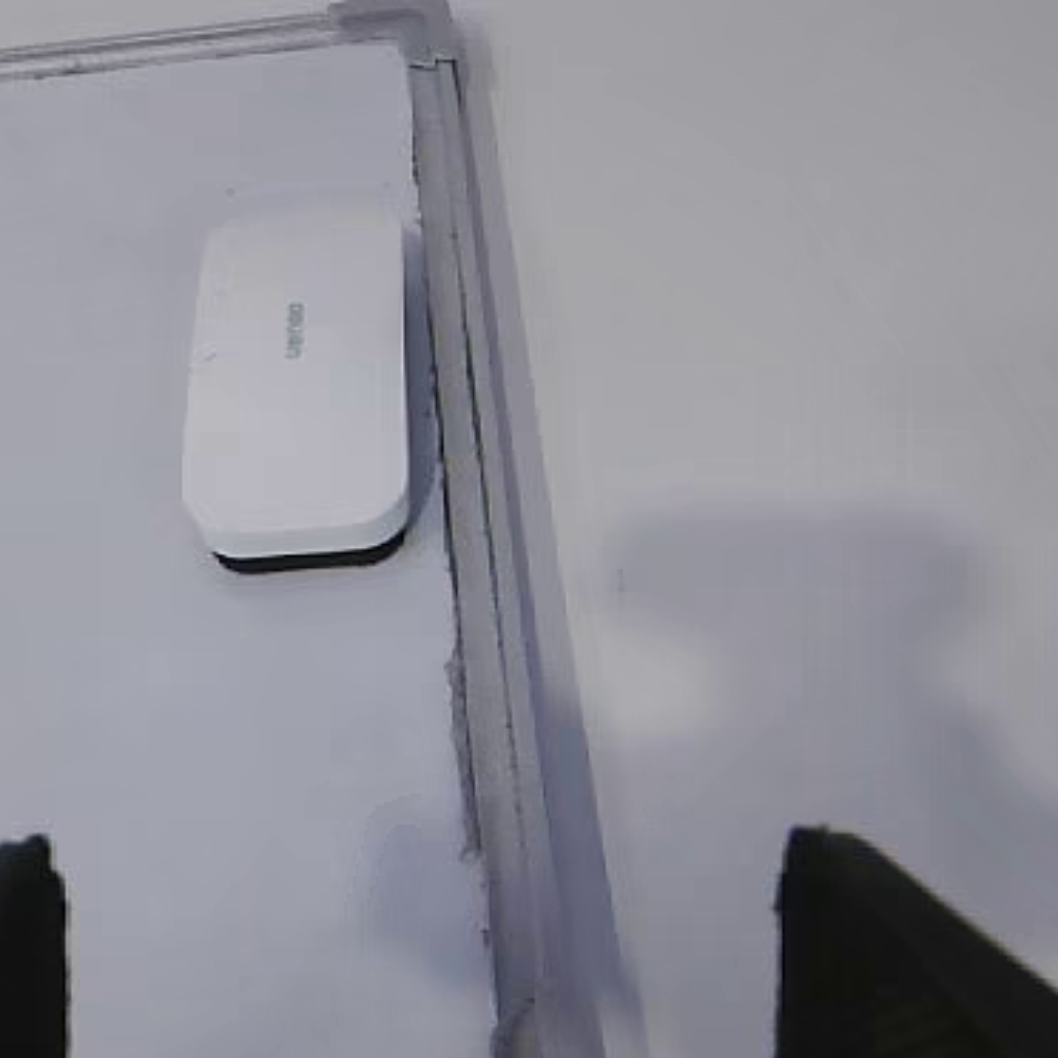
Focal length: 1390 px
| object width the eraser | 64 millimetres. |
